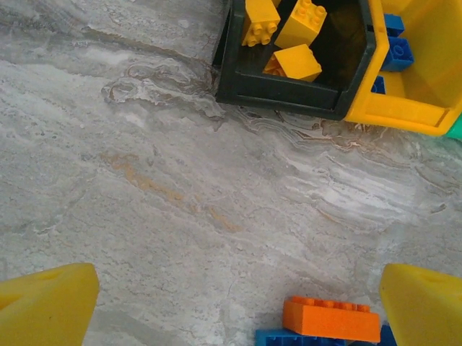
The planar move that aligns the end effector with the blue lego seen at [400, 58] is 180 mm right and 53 mm up.
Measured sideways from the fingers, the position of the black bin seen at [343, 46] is 94 mm right.
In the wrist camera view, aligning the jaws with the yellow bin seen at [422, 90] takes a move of 202 mm right and 21 mm up.
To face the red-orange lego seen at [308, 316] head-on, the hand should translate 50 mm right and 104 mm down.
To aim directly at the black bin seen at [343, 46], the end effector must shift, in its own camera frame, up.
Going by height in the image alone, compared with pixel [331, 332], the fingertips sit higher.
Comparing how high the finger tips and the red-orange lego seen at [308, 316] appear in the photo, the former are higher.
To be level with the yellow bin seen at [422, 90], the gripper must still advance 251 mm.
